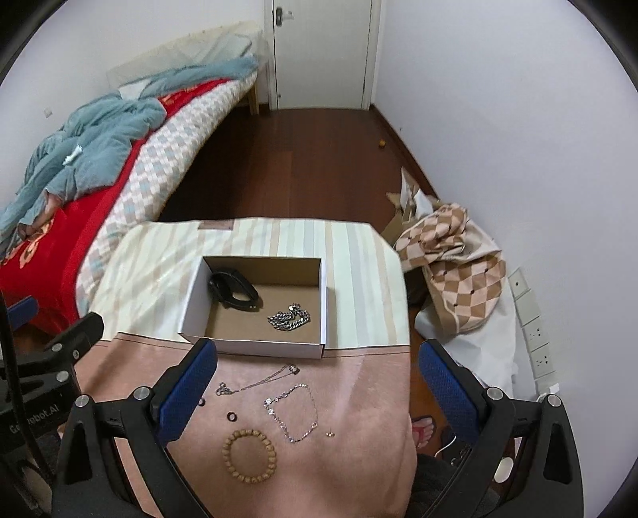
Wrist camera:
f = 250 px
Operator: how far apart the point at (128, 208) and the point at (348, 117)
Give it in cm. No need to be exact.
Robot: About 193 centimeters.
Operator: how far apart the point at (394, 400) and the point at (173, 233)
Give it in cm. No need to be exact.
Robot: About 50 centimeters.
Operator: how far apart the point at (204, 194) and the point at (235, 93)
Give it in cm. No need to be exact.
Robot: About 62 centimeters.
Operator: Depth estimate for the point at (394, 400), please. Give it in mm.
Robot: Somewhere near 288 millimeters.
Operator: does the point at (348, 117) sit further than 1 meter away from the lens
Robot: yes
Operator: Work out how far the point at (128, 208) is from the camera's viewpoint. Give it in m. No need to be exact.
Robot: The depth is 0.47 meters.
